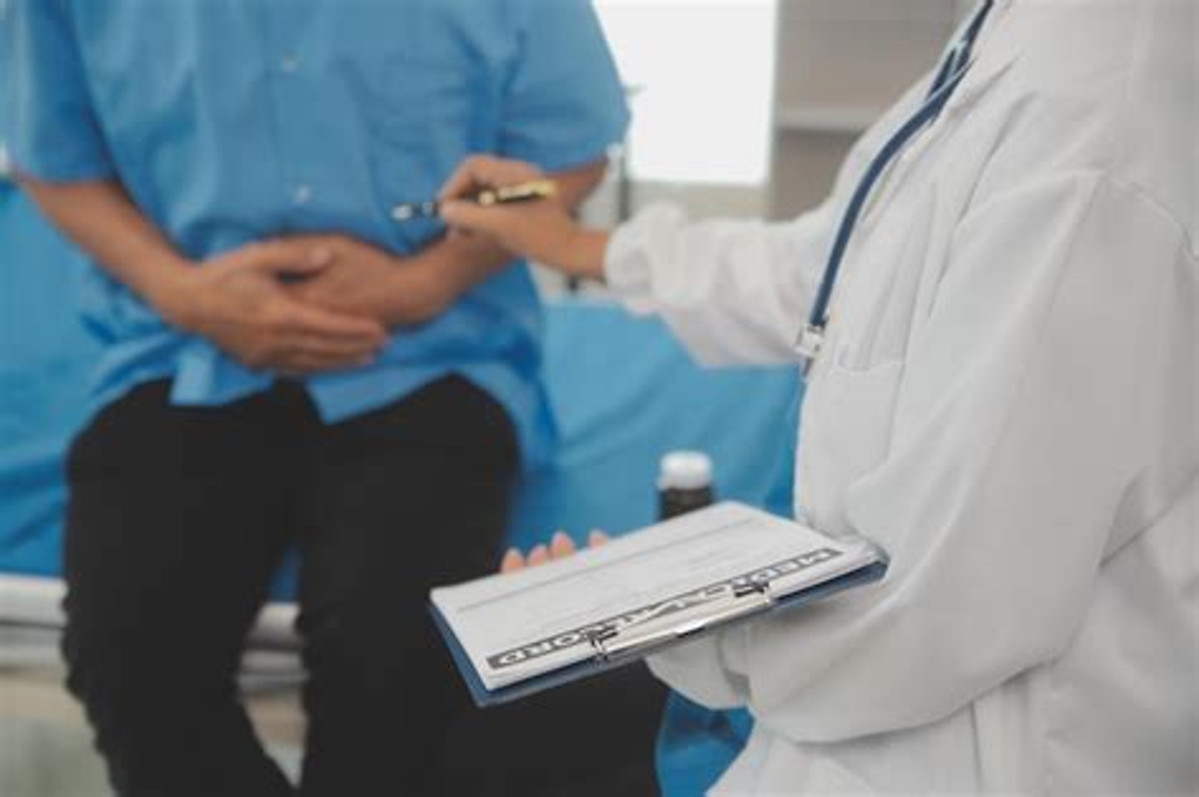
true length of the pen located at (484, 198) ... 0.13 m
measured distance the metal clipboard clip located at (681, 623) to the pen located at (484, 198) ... 0.49 m
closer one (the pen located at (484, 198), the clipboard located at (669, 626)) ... the clipboard
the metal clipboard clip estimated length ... 0.09 m
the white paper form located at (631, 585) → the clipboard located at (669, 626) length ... 0.06 m
